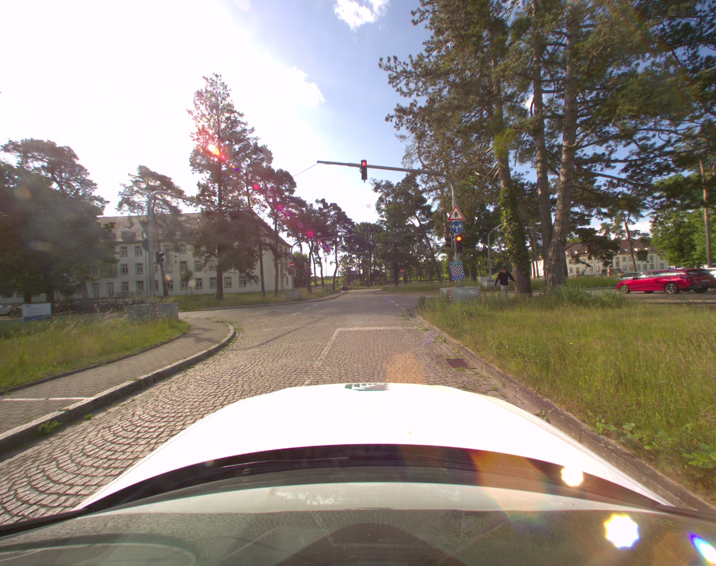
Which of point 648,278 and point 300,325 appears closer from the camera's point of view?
point 300,325

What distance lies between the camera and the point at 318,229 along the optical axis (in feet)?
112

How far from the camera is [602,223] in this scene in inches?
2771

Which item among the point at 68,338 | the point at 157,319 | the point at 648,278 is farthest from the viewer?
the point at 648,278

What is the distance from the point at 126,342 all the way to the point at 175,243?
44.5 metres

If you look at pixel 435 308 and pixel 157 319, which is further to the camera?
pixel 157 319

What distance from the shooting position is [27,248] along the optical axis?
22.5 m

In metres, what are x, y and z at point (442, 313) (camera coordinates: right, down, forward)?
(2.81, 1.11, 9.40)

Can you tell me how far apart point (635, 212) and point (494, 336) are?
15.6 meters

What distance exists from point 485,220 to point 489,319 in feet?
123

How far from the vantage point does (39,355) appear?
5639mm

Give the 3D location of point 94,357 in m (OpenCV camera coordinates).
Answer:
(-5.96, 1.66, 5.93)

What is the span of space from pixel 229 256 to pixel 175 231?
2655 cm

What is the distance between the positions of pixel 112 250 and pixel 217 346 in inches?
1235

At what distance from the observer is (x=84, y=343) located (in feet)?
21.9

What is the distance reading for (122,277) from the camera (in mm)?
53184

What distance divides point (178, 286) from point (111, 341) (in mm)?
55406

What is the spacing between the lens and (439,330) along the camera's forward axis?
26.1 feet

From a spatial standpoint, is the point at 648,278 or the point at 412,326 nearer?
the point at 412,326

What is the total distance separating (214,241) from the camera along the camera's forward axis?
24.8 meters

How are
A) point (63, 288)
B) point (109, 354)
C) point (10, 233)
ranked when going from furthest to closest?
point (63, 288) → point (10, 233) → point (109, 354)

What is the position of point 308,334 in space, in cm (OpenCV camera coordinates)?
(-172, 166, 852)

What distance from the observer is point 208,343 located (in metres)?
7.82
